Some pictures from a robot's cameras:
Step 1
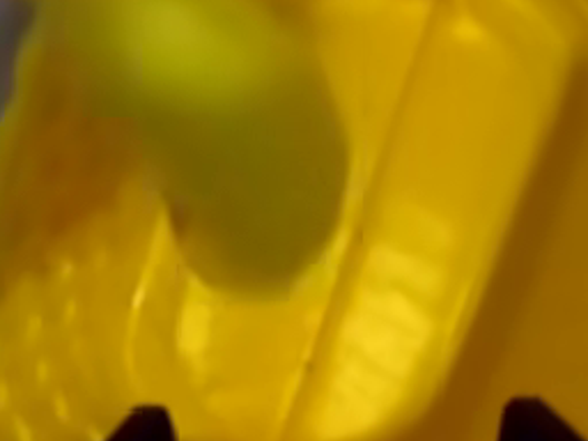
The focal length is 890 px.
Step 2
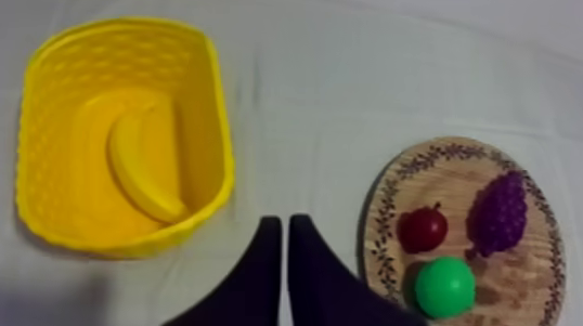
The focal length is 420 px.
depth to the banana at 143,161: 45.7 centimetres.
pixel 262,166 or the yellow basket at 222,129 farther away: Pixel 262,166.
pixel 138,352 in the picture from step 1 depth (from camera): 28.6 centimetres.
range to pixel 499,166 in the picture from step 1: 29.1 centimetres.
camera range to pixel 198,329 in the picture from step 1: 29.4 centimetres.
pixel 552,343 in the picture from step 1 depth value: 27.2 centimetres.
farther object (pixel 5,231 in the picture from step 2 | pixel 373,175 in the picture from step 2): Pixel 373,175 in the picture from step 2.
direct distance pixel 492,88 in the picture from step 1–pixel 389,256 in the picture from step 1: 6.5 centimetres.
